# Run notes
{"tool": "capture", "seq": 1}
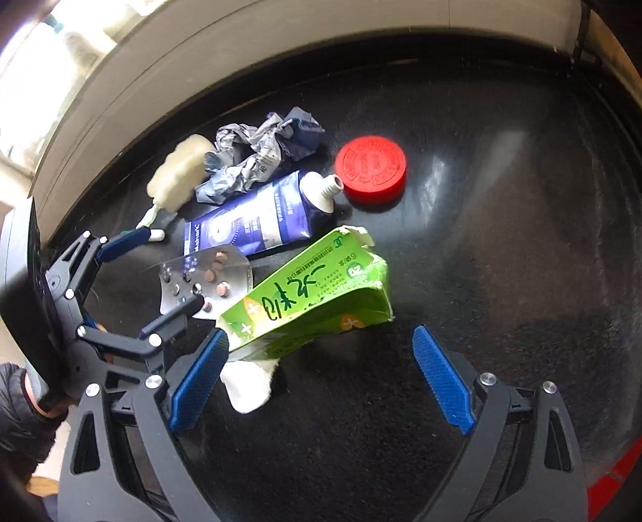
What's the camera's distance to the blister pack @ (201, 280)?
about 18.8 cm

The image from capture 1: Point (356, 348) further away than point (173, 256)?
nope

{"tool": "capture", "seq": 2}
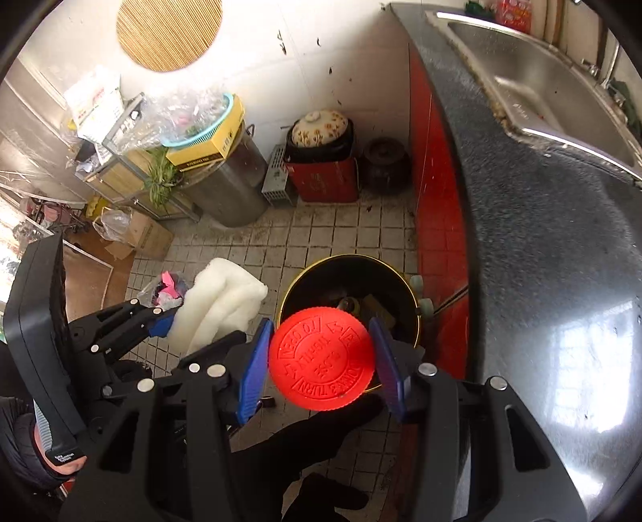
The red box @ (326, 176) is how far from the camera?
about 90.6 cm

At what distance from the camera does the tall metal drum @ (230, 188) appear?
about 92.5 cm

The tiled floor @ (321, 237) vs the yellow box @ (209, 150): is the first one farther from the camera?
yep

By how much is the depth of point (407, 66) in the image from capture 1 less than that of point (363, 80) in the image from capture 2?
51.8 cm

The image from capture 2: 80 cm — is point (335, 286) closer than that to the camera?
yep

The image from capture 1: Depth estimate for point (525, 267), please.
about 12.5 cm

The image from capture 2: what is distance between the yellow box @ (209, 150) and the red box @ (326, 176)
about 45.0 cm

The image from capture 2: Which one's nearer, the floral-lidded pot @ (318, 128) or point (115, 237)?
the floral-lidded pot @ (318, 128)

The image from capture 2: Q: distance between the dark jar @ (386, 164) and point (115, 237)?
about 146.2 cm

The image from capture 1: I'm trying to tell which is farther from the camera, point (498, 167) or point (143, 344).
point (498, 167)

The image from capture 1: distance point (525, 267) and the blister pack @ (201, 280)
about 24.8 cm

